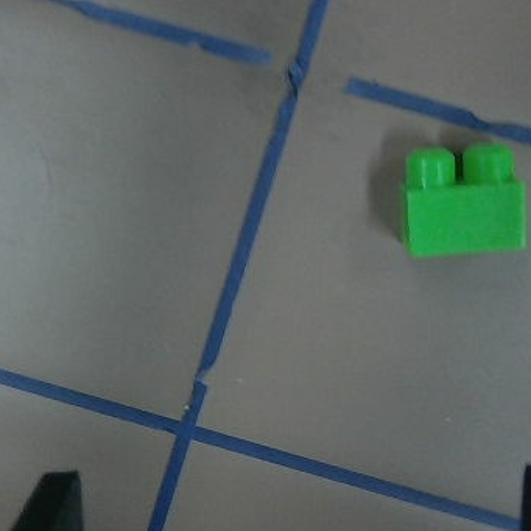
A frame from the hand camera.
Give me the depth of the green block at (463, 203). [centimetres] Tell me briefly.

The distance from the camera to the green block at (463, 203) is 39.6 centimetres.

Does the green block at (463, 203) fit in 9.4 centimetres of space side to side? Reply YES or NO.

YES

